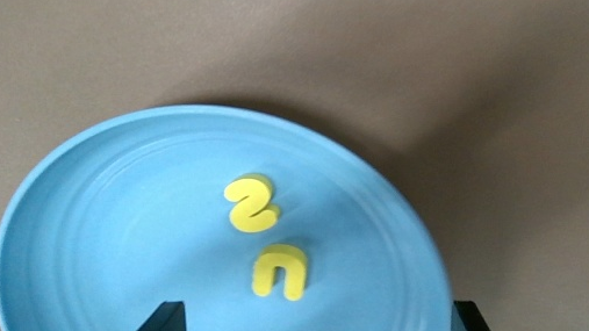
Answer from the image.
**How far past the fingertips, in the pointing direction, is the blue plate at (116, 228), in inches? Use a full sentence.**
The approach depth from the fingertips to the blue plate is about 1.5 inches.

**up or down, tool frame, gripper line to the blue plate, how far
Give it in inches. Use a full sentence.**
Aligning the fingers with the blue plate, as seen in the wrist camera, takes a vertical move of 0.8 inches up.

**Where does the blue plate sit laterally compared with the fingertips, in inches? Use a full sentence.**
To be in line with the blue plate, the fingertips should slide 3.7 inches to the left.

